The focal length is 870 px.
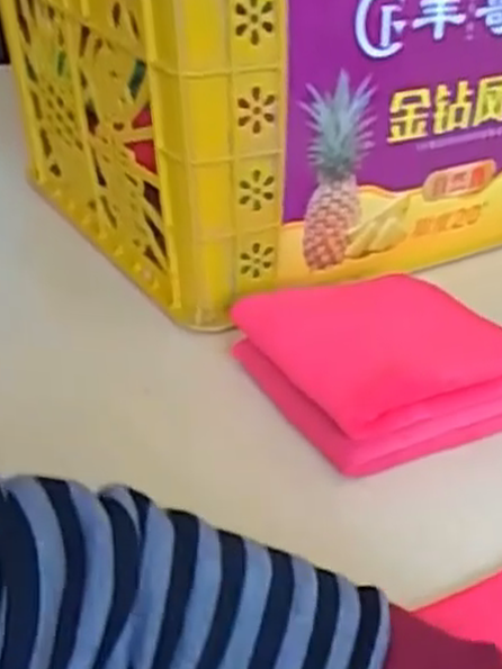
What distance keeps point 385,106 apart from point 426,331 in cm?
20.2

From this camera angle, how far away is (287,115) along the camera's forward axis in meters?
0.69

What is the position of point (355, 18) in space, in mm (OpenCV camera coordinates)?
(77, -221, 660)

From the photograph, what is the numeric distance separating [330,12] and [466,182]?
0.778 feet

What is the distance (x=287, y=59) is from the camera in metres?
0.67

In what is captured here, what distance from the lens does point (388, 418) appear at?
55.9 centimetres

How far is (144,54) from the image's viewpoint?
679 millimetres

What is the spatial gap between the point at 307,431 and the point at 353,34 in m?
0.29

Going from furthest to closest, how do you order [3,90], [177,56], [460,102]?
[3,90] → [460,102] → [177,56]

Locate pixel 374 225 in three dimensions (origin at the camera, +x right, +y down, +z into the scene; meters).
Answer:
(0.111, -0.094, 0.783)

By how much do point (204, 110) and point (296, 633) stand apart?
0.44 m

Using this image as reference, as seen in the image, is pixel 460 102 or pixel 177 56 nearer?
pixel 177 56

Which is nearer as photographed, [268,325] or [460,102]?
[268,325]

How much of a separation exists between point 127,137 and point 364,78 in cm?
19.3

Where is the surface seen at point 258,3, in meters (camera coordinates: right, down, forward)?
(0.009, -0.222, 0.646)

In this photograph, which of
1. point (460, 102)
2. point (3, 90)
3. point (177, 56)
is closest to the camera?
point (177, 56)

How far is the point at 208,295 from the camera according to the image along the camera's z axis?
2.352ft

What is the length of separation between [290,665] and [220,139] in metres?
0.45

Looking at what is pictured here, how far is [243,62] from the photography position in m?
0.65

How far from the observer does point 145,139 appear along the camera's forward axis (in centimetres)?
72.7

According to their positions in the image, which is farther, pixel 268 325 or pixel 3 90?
pixel 3 90

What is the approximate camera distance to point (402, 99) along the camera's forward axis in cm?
73.3

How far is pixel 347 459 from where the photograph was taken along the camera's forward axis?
22.09 inches
